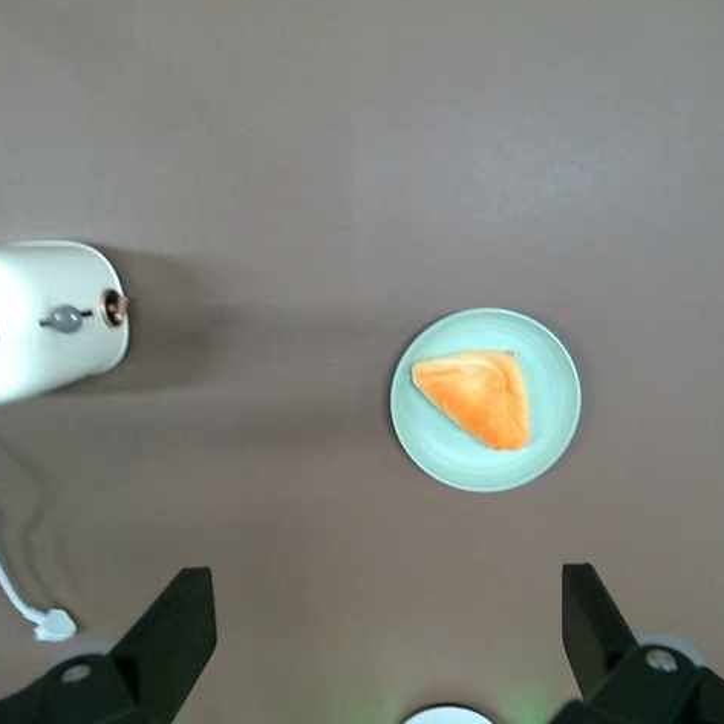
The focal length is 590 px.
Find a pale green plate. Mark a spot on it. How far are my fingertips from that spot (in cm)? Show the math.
Where the fingertips would meet: at (393, 560), depth ≈ 15.5 cm
Pale green plate: at (440, 447), depth ≈ 64.3 cm
Ahead = object depth − fingertip depth = 64.3 − 15.5 = 48.8 cm
Right of the fingertips ≈ 2.0 cm
Down from the fingertips ≈ 4.4 cm
Total distance = √(ahead² + right² + down²) = √(48.8² + 2.0² + 4.4²) = 49.0 cm
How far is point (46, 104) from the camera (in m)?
0.58
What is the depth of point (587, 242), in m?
0.61
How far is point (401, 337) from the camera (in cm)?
62.9
